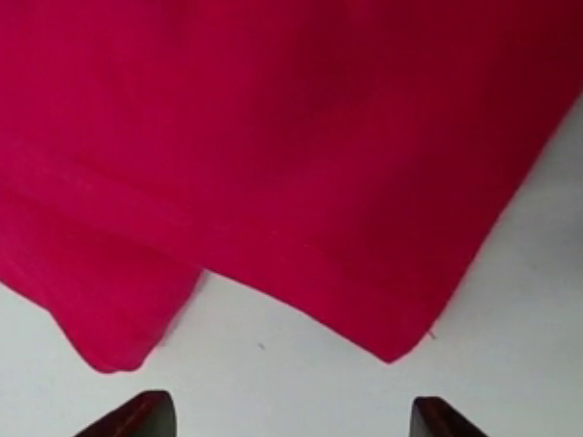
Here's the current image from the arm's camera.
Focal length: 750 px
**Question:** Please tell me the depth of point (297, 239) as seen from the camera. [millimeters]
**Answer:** 194 millimeters

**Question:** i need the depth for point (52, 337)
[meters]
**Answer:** 0.284 meters

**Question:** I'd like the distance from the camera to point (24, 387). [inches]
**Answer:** 12.4 inches

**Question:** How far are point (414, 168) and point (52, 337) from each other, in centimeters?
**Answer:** 17.2 centimeters

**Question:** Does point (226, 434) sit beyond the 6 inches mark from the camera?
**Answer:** yep

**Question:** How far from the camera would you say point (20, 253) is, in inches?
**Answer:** 9.2 inches

